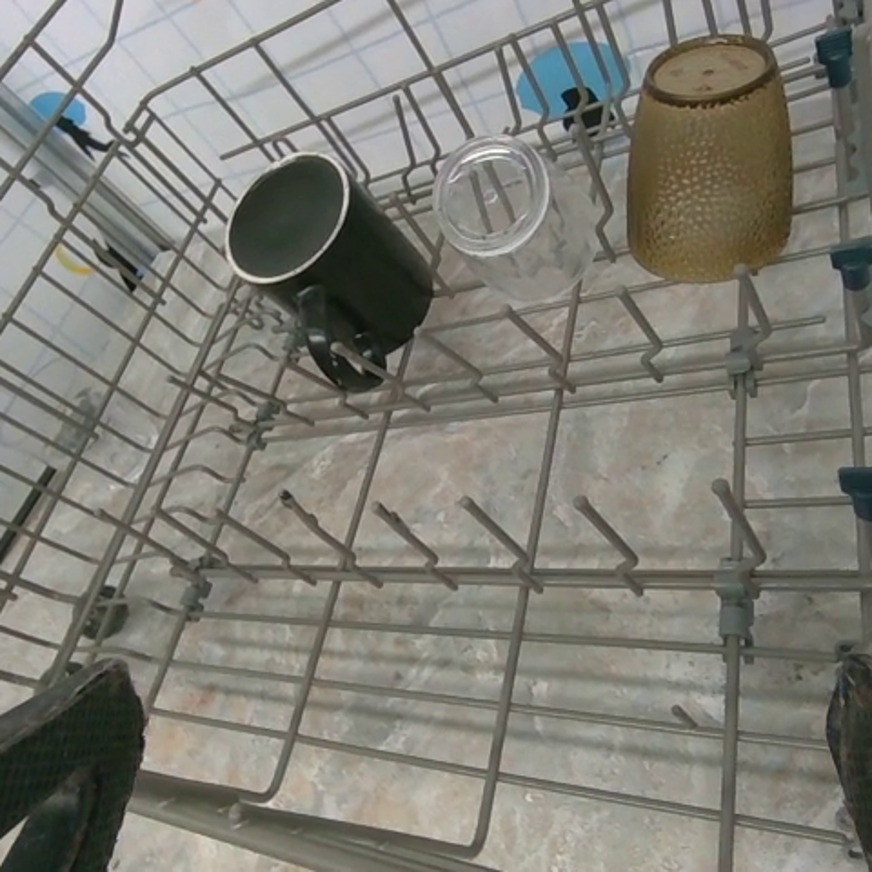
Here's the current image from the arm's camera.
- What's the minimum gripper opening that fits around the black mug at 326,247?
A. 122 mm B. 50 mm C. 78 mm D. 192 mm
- C. 78 mm
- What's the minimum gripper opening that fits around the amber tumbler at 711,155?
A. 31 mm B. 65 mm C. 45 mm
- B. 65 mm
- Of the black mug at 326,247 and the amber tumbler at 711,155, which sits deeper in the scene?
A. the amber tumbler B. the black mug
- B. the black mug
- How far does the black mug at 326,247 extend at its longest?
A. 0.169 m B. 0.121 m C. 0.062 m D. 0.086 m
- B. 0.121 m
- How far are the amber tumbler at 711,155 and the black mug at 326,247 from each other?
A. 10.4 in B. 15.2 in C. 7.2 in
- C. 7.2 in
